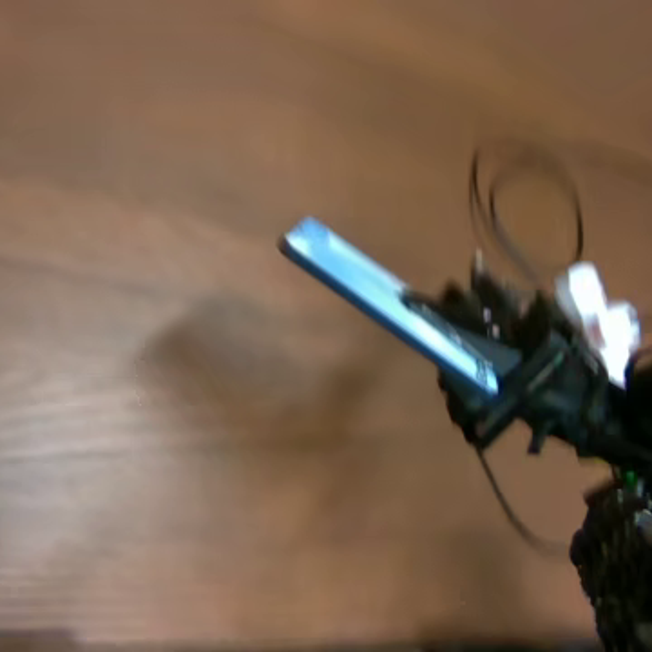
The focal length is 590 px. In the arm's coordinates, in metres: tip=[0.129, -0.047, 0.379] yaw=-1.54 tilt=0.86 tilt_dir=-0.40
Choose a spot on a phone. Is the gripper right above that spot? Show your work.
Phone: at (316, 247)
Spot straight below the gripper: (23, 514)
Offset right in the image ≈ 0.140 m
Offset up in the image ≈ 0.167 m
Image right, in the arm's axes = (cos(yaw), sin(yaw)) = (cos(-1.54), sin(-1.54)) = (0.031, -1.000)
Image up, in the arm's axes = (-sin(yaw), cos(yaw)) = (1.000, 0.031)
Move = offset right × image right + offset up × image up = 0.140 × (0.031, -1.000) + 0.167 × (1.000, 0.031) = (0.171, -0.135) m
New position = tip + move = (0.129, -0.047) + (0.171, -0.135) = (0.300, -0.182) m
Length of the move = √(0.171² + (-0.135)²) = 0.218 m
Lined up (within 0.02 m)? 0.218 ≥ 0.02, so no
